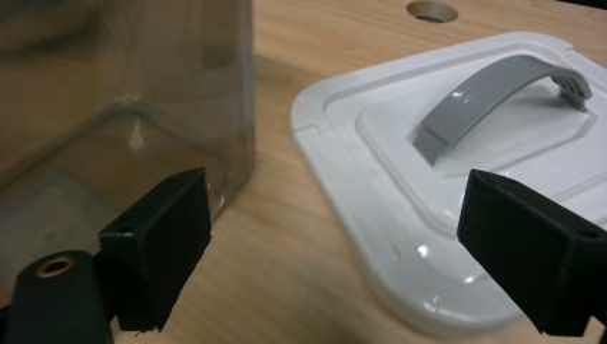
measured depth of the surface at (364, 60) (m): 0.25
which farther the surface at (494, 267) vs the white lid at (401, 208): white lid at (401, 208)
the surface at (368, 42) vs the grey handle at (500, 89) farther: surface at (368, 42)
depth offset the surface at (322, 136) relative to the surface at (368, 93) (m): -0.03
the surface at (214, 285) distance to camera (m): 0.14
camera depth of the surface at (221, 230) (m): 0.16
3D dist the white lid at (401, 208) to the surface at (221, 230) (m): 0.09
